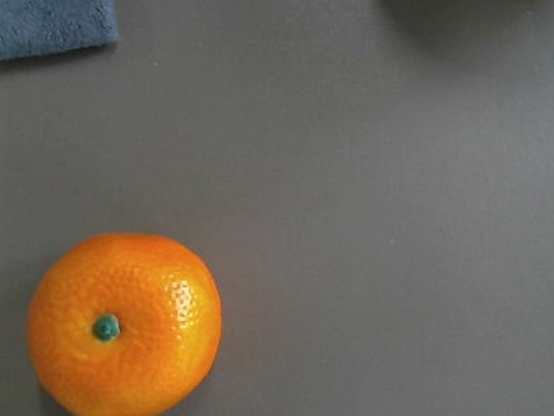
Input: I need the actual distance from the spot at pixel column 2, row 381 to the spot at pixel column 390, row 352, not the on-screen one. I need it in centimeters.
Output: 16.6 centimeters.
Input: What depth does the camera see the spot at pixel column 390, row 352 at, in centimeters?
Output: 27.9 centimeters.
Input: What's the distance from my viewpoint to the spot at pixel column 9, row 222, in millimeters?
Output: 282 millimeters.
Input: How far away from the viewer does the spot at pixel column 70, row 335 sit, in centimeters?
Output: 22.2 centimeters.
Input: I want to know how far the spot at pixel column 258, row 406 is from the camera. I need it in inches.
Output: 10.8 inches.
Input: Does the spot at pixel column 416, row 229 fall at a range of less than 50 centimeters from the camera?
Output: Yes.
